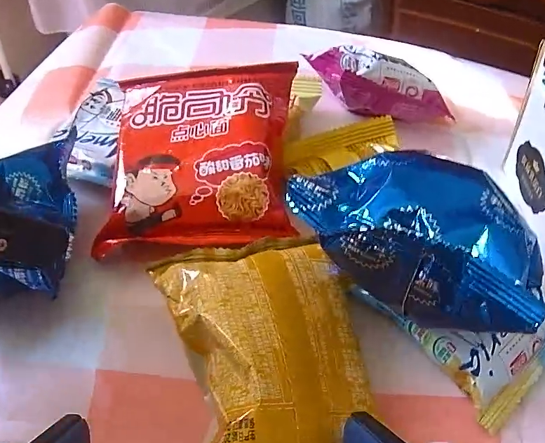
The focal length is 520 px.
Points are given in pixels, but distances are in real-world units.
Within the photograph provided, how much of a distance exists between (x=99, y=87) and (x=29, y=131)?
0.186 feet

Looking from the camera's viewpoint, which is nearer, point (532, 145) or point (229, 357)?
point (229, 357)

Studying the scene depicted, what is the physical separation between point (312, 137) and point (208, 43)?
153mm

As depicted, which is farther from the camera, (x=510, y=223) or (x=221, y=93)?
(x=221, y=93)

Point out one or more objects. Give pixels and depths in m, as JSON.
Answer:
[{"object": "pale striped packet", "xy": [497, 365], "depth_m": 0.184}]

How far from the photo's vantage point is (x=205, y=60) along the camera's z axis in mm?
355

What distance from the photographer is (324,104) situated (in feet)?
1.029

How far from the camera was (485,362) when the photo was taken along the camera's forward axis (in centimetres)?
18.4

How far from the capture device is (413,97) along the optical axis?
0.918 feet

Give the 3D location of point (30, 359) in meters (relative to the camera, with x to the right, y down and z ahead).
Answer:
(-0.107, 0.059, 0.208)

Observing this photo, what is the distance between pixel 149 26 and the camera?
1.294ft

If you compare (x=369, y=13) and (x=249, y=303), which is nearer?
(x=249, y=303)

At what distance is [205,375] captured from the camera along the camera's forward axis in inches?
7.00

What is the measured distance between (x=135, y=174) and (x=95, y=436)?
0.118 meters

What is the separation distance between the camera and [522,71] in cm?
55.3

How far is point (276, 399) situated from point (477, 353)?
8.4cm

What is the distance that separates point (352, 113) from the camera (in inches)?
12.06

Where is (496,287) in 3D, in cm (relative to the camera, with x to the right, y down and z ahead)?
(6.6, 1.7, 14.2)
